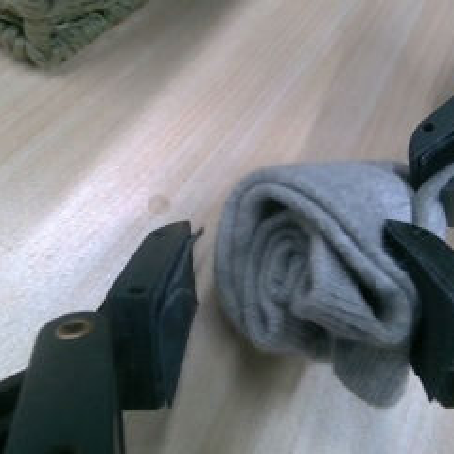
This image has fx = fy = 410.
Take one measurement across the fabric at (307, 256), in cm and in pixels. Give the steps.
Actual size: about 4.3 cm
Endpoints: (219, 233), (413, 284)
Size in the image = sqrt((413 - 219)^2 + (284 - 233)^2) = 201 px
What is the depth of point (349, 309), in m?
0.074
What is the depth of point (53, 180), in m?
0.109
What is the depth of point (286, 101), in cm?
15.3
